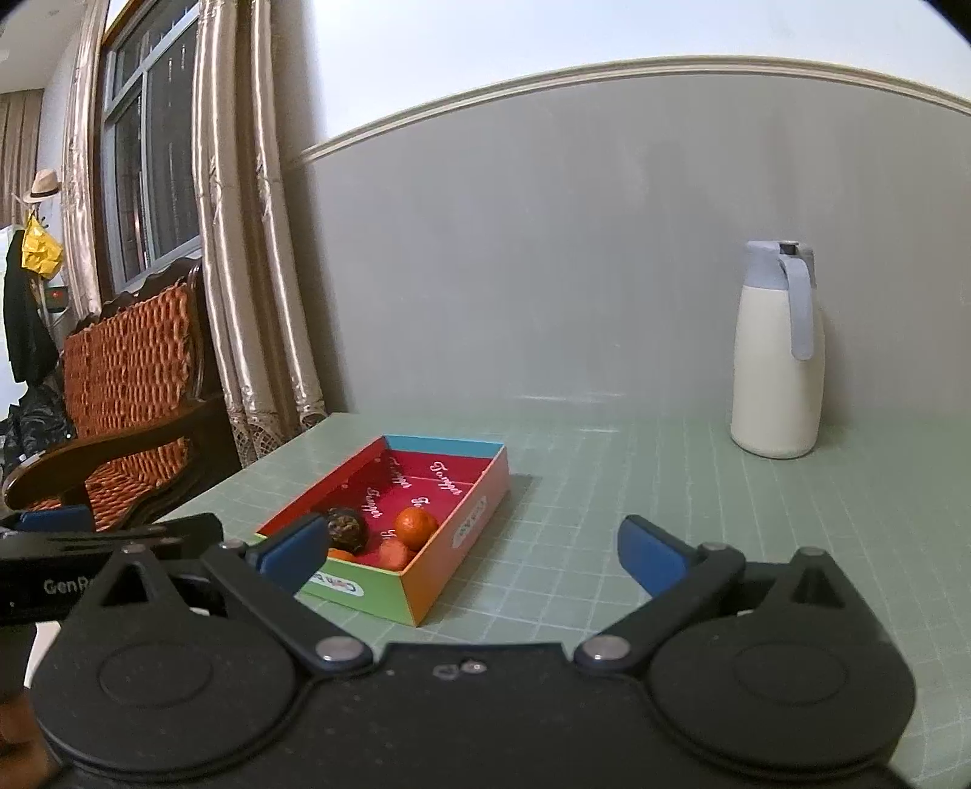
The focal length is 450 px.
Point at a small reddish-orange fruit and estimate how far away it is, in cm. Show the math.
Position in the image: (416, 524)
Endpoints: (401, 541), (426, 511)
Size in pixels = √((426 − 401)² + (541 − 511)²) = 39 px
True size ≈ 3.7 cm
Depth = focal length × true size / size in pixels = 450 × 3.7 / 39 = 42.7 cm
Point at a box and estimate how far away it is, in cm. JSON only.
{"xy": [456, 477], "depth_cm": 55.3}
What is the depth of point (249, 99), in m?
0.699
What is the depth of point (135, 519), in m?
0.754
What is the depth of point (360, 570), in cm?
32.4
